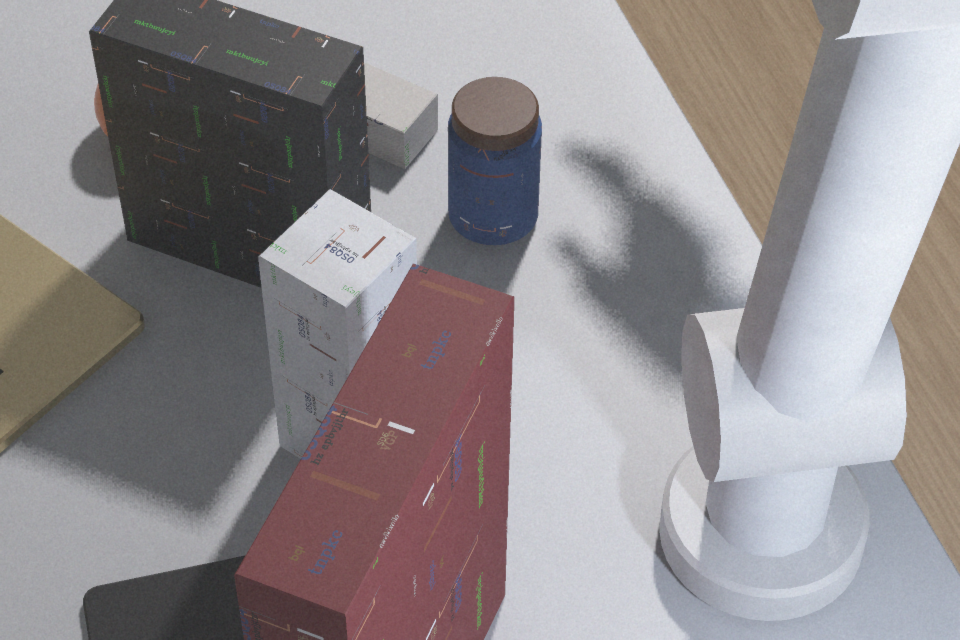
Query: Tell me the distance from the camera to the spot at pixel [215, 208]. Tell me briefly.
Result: Looks like 1.47 metres.
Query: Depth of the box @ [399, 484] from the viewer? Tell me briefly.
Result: 1.05 metres.
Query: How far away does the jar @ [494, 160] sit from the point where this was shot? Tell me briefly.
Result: I'd say 1.47 metres.
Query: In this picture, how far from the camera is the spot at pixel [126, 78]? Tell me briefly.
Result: Estimated at 1.40 metres.
